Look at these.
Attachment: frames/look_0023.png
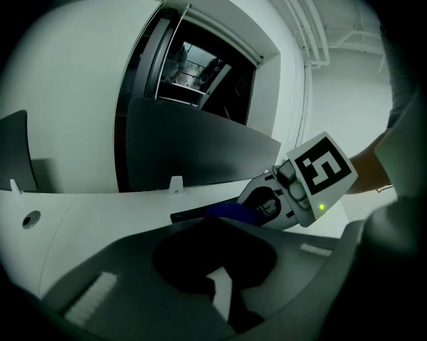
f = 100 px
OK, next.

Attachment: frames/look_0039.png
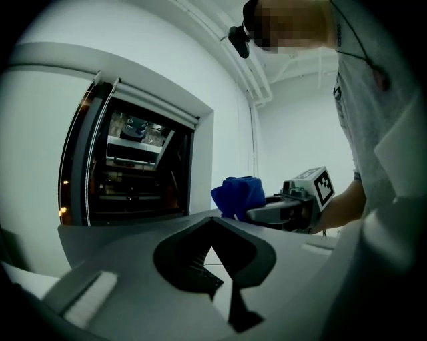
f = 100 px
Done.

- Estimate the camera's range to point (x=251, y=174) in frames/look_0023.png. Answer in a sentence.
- That's 0.515 m.
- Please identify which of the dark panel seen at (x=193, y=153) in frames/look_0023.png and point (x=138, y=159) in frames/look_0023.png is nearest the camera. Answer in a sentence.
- The nearer one is point (x=138, y=159) in frames/look_0023.png.
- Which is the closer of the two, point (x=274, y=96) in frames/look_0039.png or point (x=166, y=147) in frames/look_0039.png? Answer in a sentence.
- Point (x=166, y=147) in frames/look_0039.png is nearer.
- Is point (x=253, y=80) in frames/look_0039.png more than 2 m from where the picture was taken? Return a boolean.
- False
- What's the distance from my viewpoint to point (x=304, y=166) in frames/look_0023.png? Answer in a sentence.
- Its depth is about 0.102 m.
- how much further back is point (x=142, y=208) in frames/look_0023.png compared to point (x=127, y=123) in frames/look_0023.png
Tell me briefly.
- 0.043 m, approximately.
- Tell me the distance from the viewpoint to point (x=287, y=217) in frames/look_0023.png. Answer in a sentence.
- Its depth is about 0.118 m.
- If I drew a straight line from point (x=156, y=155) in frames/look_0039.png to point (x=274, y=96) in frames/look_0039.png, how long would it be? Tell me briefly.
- Estimated: 2.508 m.
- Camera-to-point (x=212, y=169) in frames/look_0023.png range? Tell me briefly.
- Approximately 0.358 m.
